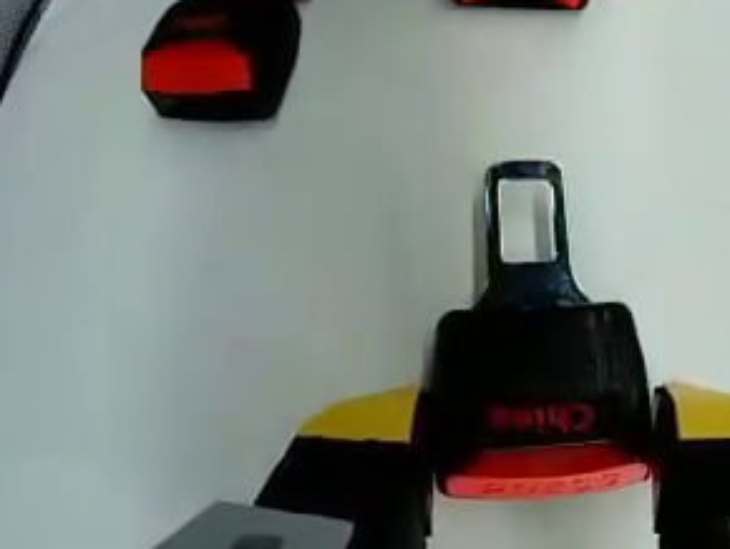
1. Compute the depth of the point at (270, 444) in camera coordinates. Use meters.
Approximately 0.146 m.
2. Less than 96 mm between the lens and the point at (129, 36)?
No.
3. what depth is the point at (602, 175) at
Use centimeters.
Approximately 14.5 cm.
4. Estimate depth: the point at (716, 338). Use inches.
Approximately 4.9 in.
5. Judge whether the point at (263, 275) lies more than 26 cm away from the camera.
No.
